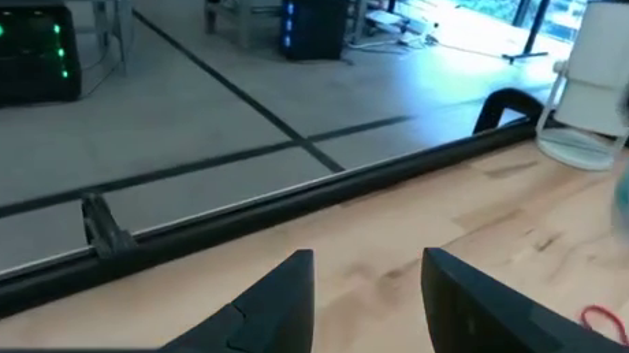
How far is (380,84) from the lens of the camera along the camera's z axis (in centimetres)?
327.3

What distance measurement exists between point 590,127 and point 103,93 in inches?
103.24

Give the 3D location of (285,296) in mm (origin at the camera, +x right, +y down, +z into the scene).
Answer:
(-5, 21, 78)

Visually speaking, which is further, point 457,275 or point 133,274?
point 133,274

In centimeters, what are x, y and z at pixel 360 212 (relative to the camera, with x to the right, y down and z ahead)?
(4.4, 3.5, 42.5)

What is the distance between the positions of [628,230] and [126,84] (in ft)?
9.22

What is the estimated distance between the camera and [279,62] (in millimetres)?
3423

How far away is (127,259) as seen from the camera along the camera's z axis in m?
0.32

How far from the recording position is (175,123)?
7.817 ft

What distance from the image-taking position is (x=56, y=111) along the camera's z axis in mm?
2355

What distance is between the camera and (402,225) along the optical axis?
0.42 metres

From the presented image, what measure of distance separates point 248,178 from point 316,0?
186.5 centimetres

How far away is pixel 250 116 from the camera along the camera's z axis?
100.96 inches

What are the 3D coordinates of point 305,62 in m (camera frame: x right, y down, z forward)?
(-0.066, -0.888, 3.498)

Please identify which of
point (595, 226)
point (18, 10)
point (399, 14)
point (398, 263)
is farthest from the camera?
point (399, 14)

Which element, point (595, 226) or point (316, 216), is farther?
point (595, 226)

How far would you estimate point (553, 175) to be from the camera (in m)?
0.54

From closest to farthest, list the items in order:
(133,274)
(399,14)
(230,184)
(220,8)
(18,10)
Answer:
1. (133,274)
2. (230,184)
3. (18,10)
4. (220,8)
5. (399,14)

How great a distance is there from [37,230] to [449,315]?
1.82 metres

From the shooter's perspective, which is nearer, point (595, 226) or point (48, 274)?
point (48, 274)

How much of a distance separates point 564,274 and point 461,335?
361 mm

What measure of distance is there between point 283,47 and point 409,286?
3343 millimetres

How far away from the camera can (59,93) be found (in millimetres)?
2453
